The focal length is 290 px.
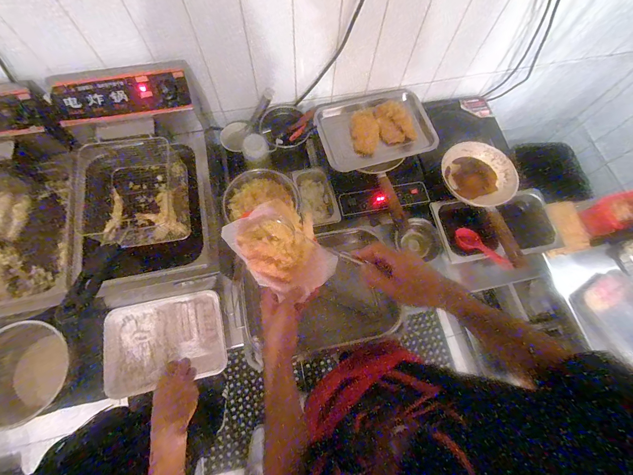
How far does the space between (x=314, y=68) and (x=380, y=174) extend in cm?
31.7

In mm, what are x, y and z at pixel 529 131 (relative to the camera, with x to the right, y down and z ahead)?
(990, -496, 1344)

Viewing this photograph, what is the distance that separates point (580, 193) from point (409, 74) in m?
1.10

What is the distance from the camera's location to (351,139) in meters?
0.79

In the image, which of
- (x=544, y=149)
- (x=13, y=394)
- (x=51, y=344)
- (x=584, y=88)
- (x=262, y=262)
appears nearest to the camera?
(x=262, y=262)

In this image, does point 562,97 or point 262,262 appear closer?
point 262,262

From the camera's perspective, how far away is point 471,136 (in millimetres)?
892

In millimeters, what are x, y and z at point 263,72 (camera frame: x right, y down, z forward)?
(-130, -404, 707)

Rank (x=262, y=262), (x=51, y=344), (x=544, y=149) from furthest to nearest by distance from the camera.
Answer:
1. (x=544, y=149)
2. (x=51, y=344)
3. (x=262, y=262)

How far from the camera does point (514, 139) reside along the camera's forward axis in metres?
1.43

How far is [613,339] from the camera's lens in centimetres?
74.7

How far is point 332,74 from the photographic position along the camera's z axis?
75.2cm

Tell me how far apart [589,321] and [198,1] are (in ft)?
3.88

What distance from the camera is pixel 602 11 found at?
0.80 m

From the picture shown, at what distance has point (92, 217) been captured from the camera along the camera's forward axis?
619 millimetres

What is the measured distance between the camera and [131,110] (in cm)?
62.1

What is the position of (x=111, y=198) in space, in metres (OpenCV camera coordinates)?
(-0.457, -0.088, 0.643)

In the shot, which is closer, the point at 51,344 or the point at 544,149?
the point at 51,344

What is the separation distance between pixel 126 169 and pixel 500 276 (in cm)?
94.3

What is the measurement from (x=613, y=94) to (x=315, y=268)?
4.529 feet

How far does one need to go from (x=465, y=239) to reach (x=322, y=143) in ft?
1.50

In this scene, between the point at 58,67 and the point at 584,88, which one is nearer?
the point at 58,67

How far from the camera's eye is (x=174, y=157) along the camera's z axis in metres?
0.67
